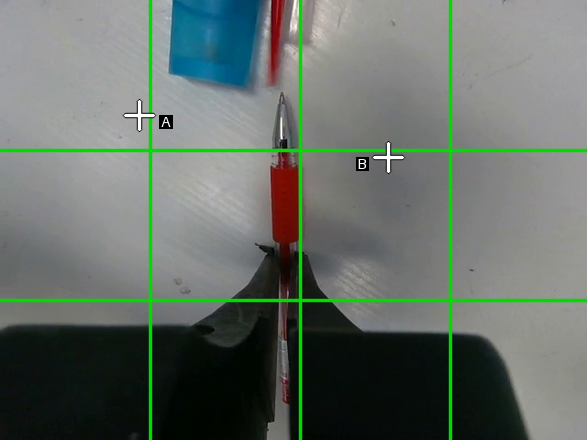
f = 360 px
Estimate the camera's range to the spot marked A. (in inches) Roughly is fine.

5 in

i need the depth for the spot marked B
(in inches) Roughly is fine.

5 in

